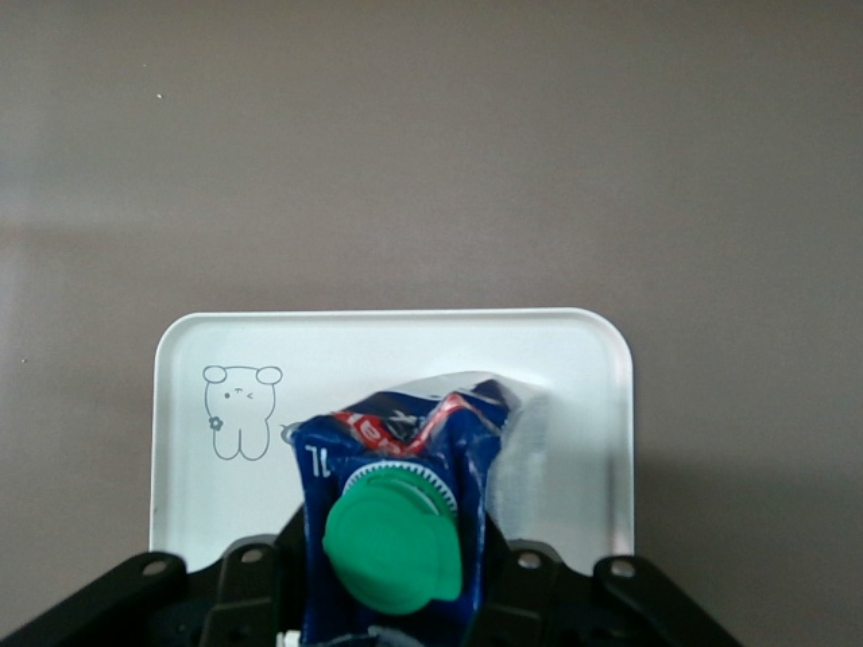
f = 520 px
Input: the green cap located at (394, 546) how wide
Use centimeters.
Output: Roughly 3.1 cm.
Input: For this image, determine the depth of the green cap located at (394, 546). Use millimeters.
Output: Roughly 116 mm.
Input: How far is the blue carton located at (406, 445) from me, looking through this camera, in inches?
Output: Roughly 5.0 in.
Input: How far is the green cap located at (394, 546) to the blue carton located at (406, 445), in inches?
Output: Roughly 0.9 in.
